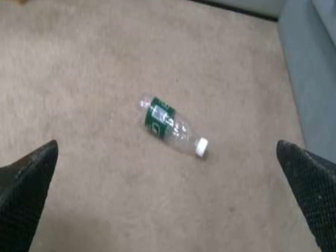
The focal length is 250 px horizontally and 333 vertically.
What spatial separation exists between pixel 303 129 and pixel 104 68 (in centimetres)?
59.4

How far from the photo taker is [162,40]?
941 millimetres

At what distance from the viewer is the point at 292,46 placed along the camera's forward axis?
2.860 ft

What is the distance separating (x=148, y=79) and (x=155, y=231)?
403 mm

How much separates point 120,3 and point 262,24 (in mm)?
624

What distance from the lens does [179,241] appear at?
0.480 meters

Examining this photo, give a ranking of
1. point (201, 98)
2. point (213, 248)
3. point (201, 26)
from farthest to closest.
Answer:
point (201, 26)
point (201, 98)
point (213, 248)

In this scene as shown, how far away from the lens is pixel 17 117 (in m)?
0.602

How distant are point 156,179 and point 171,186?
0.113 ft

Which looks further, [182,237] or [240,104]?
[240,104]

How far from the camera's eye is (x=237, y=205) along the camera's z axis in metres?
0.553

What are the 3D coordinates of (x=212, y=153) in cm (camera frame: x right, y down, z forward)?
(11.0, 5.2, 63.8)

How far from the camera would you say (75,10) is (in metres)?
0.969

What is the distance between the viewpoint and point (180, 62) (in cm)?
87.3

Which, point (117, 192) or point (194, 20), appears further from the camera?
point (194, 20)

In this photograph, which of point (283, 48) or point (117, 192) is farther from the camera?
point (283, 48)

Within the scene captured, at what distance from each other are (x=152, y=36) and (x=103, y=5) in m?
0.257

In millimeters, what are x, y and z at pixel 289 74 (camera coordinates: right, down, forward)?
(402, -128, 875)

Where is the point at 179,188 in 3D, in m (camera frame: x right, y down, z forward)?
(0.025, 0.105, 0.555)

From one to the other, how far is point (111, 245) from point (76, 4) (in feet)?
2.652

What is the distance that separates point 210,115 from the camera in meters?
0.727

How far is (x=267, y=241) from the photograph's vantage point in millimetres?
513

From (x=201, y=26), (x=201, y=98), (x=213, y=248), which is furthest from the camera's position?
(x=201, y=26)
